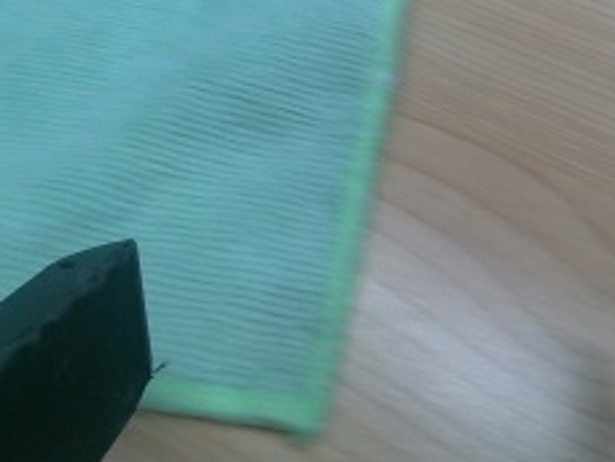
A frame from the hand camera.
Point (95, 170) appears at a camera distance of 15.0 cm.
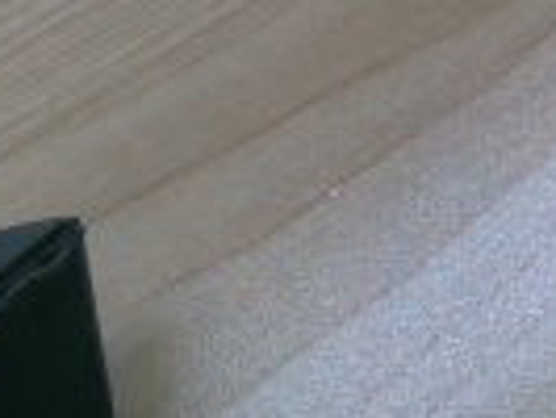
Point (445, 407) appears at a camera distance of 9.5 cm.
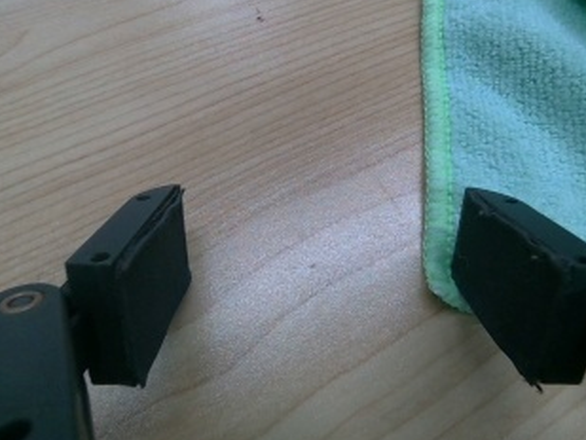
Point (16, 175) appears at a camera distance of 11.7 cm.
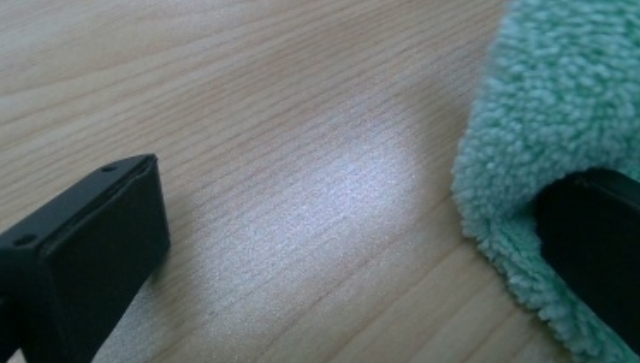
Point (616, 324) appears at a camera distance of 6.7 cm.
